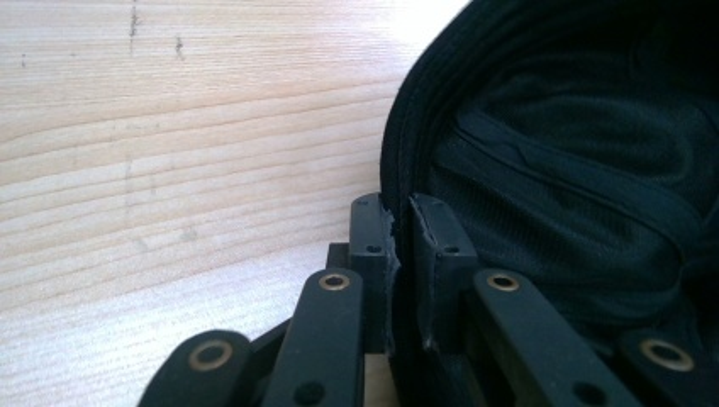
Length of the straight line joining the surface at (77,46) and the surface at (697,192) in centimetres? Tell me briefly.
My estimate is 26.6 centimeters.
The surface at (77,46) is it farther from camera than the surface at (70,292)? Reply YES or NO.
YES
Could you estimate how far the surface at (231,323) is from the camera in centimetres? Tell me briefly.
Estimated at 12.1 centimeters.
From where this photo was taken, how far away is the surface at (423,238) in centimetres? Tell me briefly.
About 8.6 centimeters.
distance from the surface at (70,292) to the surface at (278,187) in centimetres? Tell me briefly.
Somewhere around 7.7 centimeters.
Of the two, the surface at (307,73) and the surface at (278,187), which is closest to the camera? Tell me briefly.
It's the surface at (278,187).
